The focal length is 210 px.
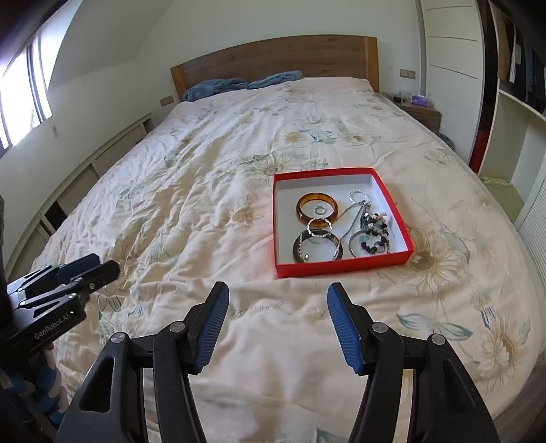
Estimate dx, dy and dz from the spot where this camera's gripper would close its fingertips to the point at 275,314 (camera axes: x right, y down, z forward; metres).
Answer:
(-0.004, 0.068, 0.125)

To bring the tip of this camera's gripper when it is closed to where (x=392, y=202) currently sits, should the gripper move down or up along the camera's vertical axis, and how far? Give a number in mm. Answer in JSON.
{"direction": "up", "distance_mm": 88}

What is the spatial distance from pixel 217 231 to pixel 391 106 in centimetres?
127.4

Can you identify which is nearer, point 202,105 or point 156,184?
point 156,184

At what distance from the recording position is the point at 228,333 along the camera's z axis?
25.2cm

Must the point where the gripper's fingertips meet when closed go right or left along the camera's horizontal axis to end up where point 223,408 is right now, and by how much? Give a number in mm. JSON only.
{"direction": "left", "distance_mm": 63}

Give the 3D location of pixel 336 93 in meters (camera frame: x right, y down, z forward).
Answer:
(0.364, -0.868, 1.072)

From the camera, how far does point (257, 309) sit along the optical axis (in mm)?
267

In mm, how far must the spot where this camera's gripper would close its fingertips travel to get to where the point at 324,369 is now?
136

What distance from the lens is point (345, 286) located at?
0.262 metres

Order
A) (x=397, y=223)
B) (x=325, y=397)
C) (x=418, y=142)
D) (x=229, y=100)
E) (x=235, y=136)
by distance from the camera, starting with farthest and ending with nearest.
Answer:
(x=229, y=100) > (x=235, y=136) > (x=418, y=142) > (x=397, y=223) > (x=325, y=397)

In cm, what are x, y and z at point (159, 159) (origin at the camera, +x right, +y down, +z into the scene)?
(-48.4, -29.7, 72.6)

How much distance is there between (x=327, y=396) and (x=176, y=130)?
132.4 centimetres

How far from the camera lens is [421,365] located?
0.055 metres

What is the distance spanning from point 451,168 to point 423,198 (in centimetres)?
19.1

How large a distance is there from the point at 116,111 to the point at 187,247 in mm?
1981

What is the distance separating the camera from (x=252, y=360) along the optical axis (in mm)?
214

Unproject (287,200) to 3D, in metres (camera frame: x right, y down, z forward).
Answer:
(0.018, -0.061, 0.406)

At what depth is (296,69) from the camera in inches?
53.82

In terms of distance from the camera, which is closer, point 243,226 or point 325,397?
point 325,397

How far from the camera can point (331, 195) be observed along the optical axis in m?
0.397

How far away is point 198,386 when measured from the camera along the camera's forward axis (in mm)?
187

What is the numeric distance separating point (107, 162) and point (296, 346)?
6.569 ft

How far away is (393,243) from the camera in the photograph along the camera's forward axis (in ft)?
1.004

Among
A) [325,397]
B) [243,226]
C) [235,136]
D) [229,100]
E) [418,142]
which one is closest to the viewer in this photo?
[325,397]

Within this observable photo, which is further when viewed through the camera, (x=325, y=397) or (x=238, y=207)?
(x=238, y=207)

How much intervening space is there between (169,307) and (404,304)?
0.332 meters
